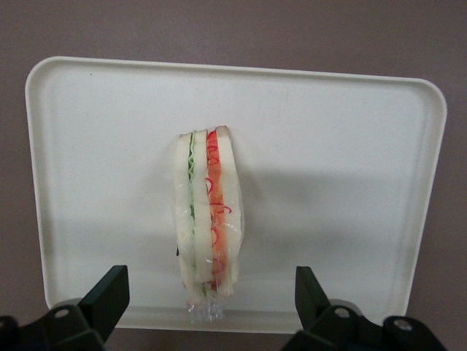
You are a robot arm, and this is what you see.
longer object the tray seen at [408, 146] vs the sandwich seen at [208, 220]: tray
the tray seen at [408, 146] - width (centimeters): 27.0
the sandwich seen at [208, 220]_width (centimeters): 5.4
